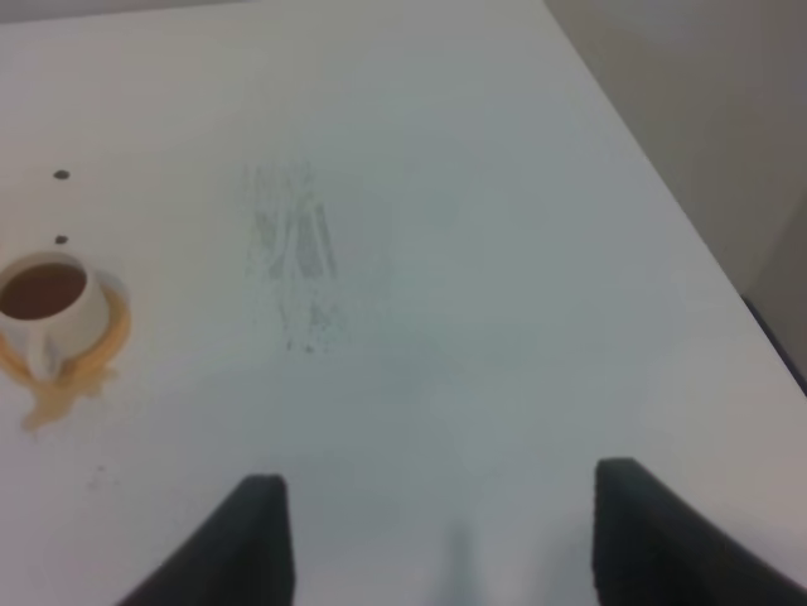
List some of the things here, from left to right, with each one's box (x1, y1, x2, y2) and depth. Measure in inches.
1. white coffee cup: [0, 250, 110, 383], 14.9 in
2. tan coaster: [0, 287, 131, 432], 15.9 in

